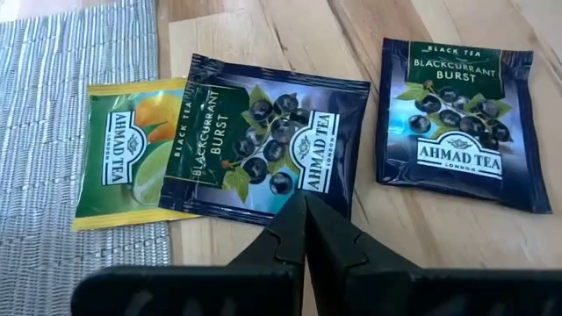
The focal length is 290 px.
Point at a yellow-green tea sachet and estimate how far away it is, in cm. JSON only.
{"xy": [133, 108], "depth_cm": 13.5}
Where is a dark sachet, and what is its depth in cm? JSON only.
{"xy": [457, 146], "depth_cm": 11.6}
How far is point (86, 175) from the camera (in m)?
0.125
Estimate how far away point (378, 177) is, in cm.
11.4
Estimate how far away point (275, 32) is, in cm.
15.1
